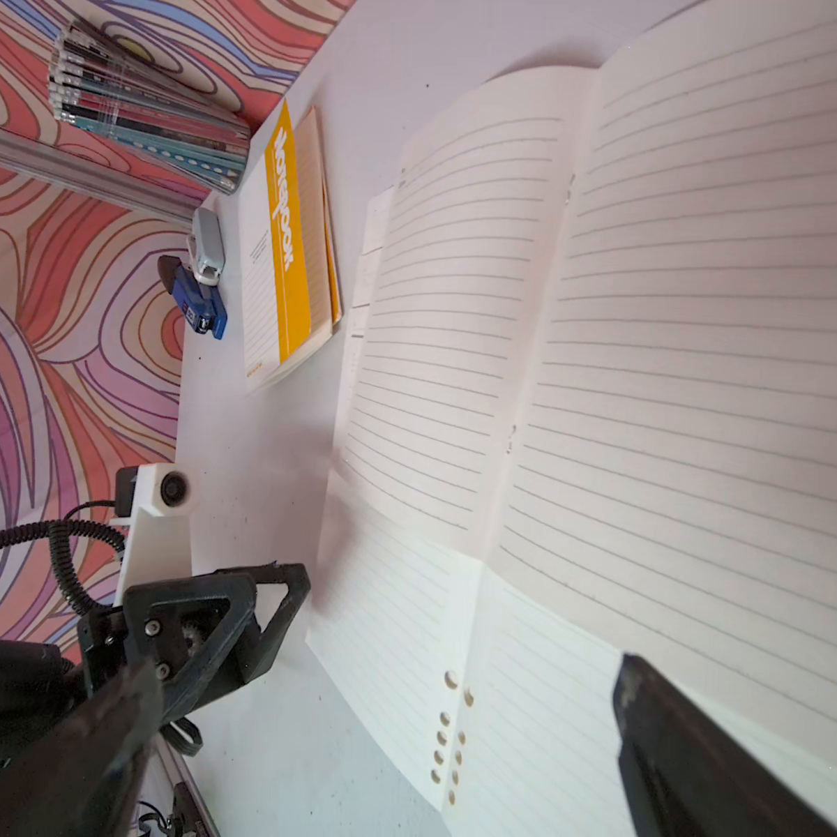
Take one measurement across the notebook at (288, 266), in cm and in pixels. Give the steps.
Real span ≈ 21.3 cm
Edges: (280, 114), (294, 367)
Apparent span = √((294 - 280)² + (367 - 114)²) = 253 px
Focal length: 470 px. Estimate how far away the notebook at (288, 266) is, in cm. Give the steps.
Distance from the camera = focal length · real span / apparent span = 470 · 21.3 / 253 = 39.6 cm
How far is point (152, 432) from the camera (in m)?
0.757
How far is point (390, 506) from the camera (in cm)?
28.4
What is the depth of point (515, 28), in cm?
24.1
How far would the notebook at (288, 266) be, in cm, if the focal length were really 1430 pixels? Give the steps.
Distance from the camera = focal length · real span / apparent span = 1430 · 21.3 / 253 = 120.4 cm
